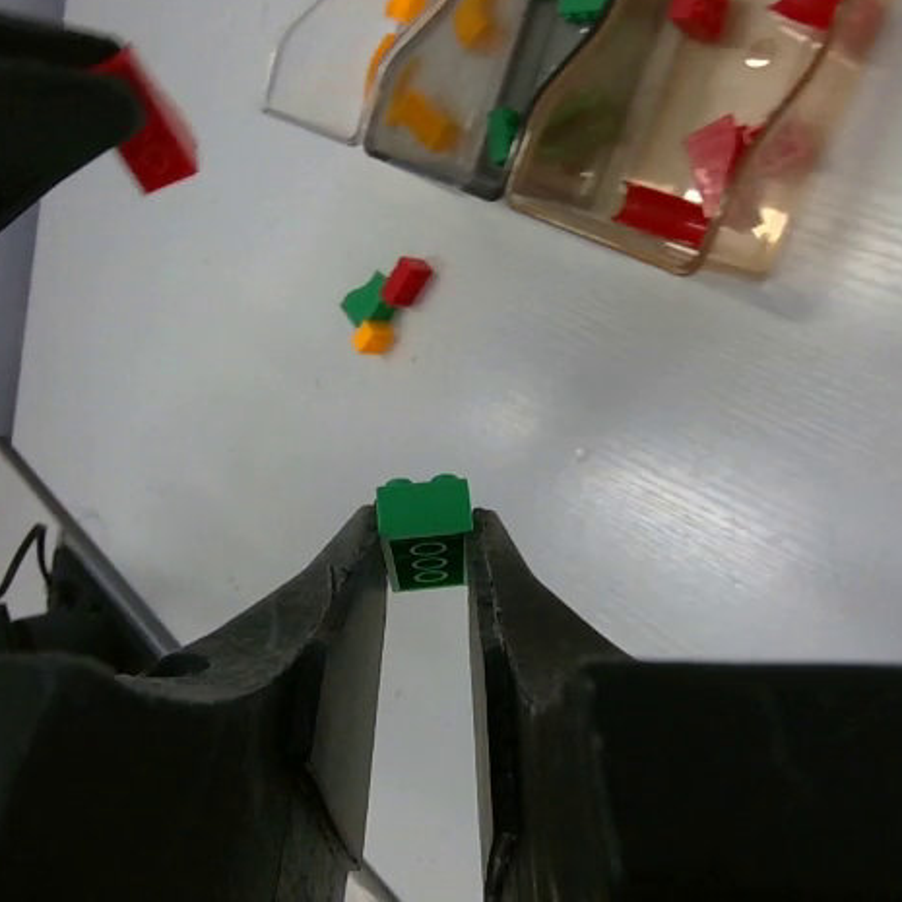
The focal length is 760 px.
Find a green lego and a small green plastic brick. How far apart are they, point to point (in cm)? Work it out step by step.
Green lego: pixel (503, 121), depth ≈ 33.6 cm
Small green plastic brick: pixel (365, 305), depth ≈ 39.2 cm
Difference across the image ≈ 9.9 cm
Depth difference = 39.2 − 33.6 = 5.6 cm
Straight-line distance = √(difference across the image² + depth difference²) = √(9.9² + 5.6²) = 11.4 cm
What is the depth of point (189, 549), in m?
0.546
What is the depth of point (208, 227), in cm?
51.2
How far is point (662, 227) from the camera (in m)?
0.287
